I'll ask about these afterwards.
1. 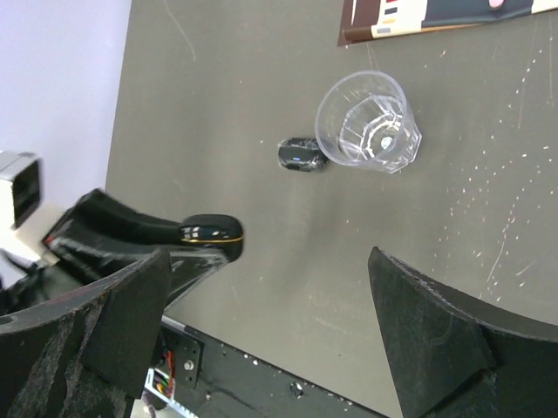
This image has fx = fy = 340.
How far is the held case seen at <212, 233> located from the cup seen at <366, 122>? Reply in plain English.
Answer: Straight-line distance, the held case seen at <212, 233> to the cup seen at <366, 122>: 0.202 meters.
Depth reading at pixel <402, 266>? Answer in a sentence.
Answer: Judging by eye, pixel <402, 266> is 0.121 meters from the camera.
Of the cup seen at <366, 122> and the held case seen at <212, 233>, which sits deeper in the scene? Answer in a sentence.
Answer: Between the cup seen at <366, 122> and the held case seen at <212, 233>, the object deeper in the scene is the cup.
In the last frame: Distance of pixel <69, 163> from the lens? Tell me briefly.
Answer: Along the camera's viewing axis, pixel <69, 163> is 0.691 meters out.
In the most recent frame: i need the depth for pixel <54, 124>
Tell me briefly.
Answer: Pixel <54, 124> sits 0.662 meters from the camera.
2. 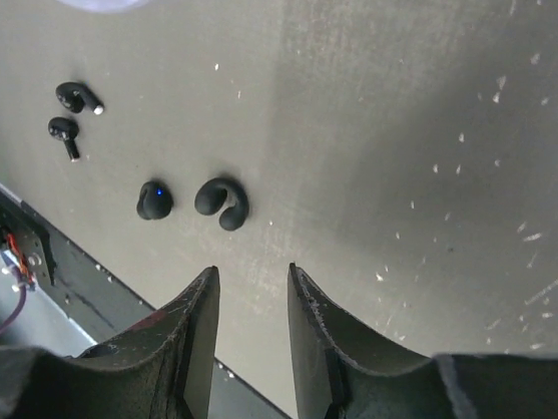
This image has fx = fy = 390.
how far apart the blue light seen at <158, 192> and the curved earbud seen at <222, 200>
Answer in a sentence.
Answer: The straight-line distance between the blue light seen at <158, 192> and the curved earbud seen at <222, 200> is 0.048 meters.
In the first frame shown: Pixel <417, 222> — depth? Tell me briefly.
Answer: Pixel <417, 222> appears at a camera distance of 0.343 meters.
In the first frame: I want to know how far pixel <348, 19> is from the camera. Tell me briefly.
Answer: The z-distance from the camera to pixel <348, 19> is 0.407 meters.
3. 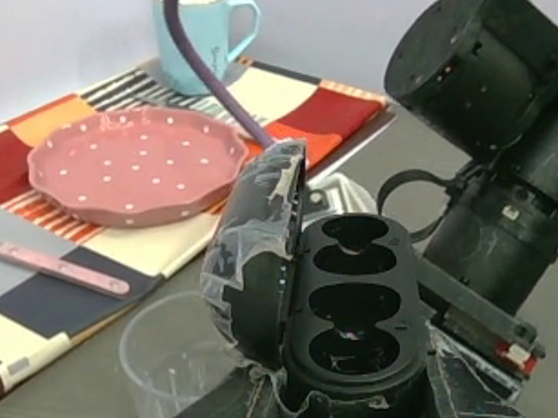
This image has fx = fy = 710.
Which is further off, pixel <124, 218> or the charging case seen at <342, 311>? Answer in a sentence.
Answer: In terms of distance to the camera, between pixel <124, 218> and the charging case seen at <342, 311> the larger belongs to pixel <124, 218>.
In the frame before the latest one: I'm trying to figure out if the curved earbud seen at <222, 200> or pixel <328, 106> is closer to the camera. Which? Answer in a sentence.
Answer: Looking at the curved earbud seen at <222, 200> and pixel <328, 106>, the camera sits closer to pixel <328, 106>.
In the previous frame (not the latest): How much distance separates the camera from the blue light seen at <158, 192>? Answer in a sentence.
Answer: The image puts the blue light seen at <158, 192> at a depth of 0.219 meters.
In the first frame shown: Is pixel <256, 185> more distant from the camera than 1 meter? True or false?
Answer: False
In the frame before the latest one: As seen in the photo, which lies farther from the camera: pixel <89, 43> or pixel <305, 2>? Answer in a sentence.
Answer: Of the pair pixel <89, 43> and pixel <305, 2>, the one farther out is pixel <89, 43>.
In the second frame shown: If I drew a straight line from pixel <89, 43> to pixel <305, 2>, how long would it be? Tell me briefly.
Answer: From pixel <89, 43> to pixel <305, 2> it is 0.140 meters.
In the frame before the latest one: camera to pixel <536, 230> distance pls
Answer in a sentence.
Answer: Seen from the camera, pixel <536, 230> lies at a depth of 0.121 meters.
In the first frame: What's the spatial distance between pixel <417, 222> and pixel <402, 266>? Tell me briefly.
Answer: The 3D distance between pixel <417, 222> and pixel <402, 266> comes to 0.242 meters.
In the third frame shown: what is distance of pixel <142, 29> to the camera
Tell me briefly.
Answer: Looking through the camera, pixel <142, 29> is about 0.938 meters away.
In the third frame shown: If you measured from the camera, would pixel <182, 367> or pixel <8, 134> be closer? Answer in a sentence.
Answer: Of pixel <182, 367> and pixel <8, 134>, nearest the camera position is pixel <182, 367>.
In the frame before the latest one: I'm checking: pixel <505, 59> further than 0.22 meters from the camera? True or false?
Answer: False
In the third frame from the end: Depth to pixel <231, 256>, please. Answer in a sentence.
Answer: Judging by eye, pixel <231, 256> is 0.279 meters from the camera.
